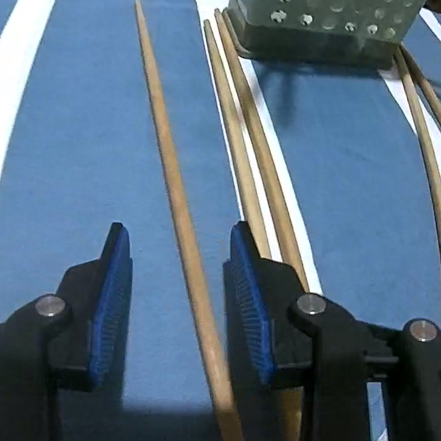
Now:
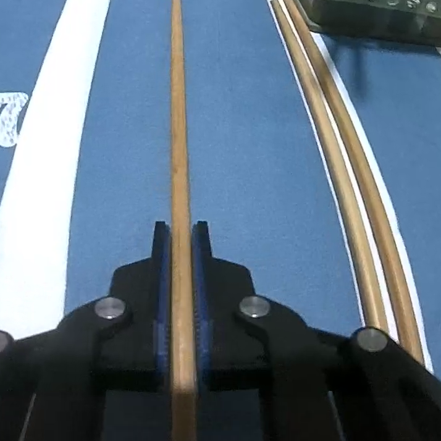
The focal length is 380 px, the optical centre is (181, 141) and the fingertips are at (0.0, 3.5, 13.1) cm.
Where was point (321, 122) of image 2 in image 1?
[237, 150]
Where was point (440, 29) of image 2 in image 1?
[383, 51]
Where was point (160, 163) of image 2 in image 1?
[76, 189]
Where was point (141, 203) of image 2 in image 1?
[56, 227]
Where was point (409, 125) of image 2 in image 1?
[336, 151]
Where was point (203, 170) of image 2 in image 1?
[117, 197]
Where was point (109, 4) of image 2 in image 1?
[44, 30]
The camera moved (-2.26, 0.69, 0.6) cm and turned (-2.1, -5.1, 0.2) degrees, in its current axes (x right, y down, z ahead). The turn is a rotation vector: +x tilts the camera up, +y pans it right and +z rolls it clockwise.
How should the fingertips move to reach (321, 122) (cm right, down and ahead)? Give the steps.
In image 1: (237, 150)
Lens distortion: too large to triangulate
Estimated depth ≈ 17.1 cm
Right of the camera ≈ 6.6 cm
Down from the camera ≈ -0.9 cm
Offset = (right, down, depth) - fingertips = (6.6, -0.9, 17.1) - (0.0, 3.5, 13.1) = (6.6, -4.4, 4.0) cm
Is that point where the fingertips would close? no
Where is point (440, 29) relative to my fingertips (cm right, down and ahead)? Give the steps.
In image 1: (383, 51)
Lens distortion: too large to triangulate
Estimated depth ≈ 22.5 cm
Right of the camera ≈ 19.2 cm
Down from the camera ≈ -8.3 cm
Offset = (right, down, depth) - fingertips = (19.2, -8.3, 22.5) - (0.0, 3.5, 13.1) = (19.2, -11.8, 9.4) cm
Is that point where the fingertips would close? no
